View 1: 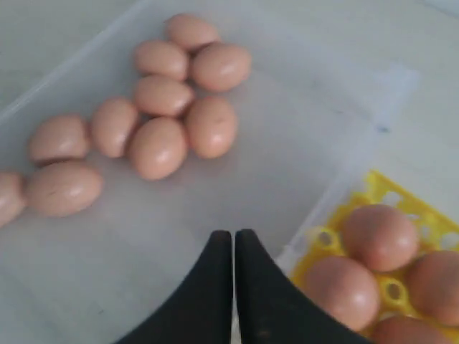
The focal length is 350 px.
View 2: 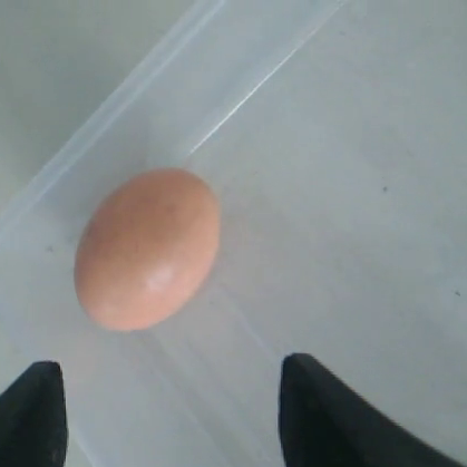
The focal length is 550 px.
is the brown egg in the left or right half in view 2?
Left.

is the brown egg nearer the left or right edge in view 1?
Left.

